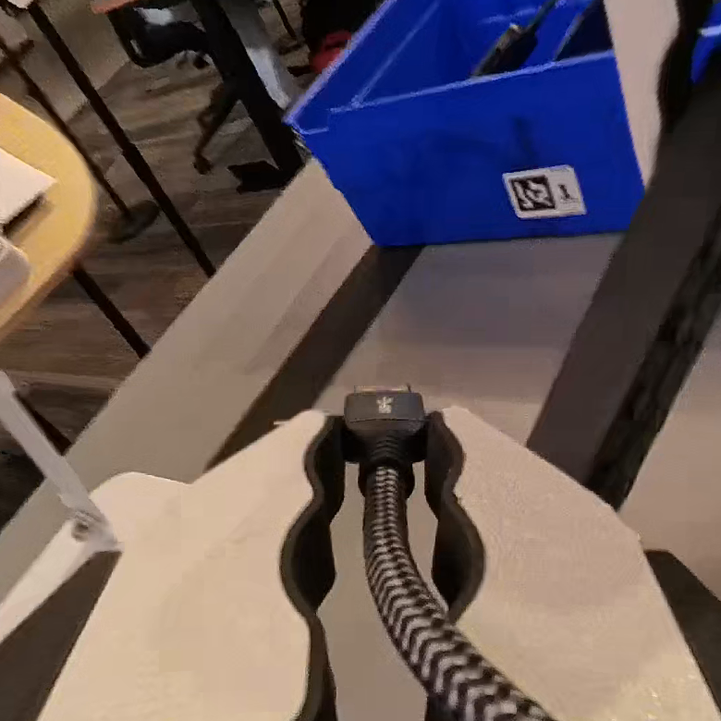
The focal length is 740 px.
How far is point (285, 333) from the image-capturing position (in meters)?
0.500

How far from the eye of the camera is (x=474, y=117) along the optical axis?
0.406 meters

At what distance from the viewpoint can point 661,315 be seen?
18.9cm

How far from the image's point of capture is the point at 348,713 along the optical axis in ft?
0.898

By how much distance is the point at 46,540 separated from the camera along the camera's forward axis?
44.9 centimetres

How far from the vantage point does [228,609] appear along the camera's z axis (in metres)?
0.081

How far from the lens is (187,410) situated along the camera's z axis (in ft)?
1.591
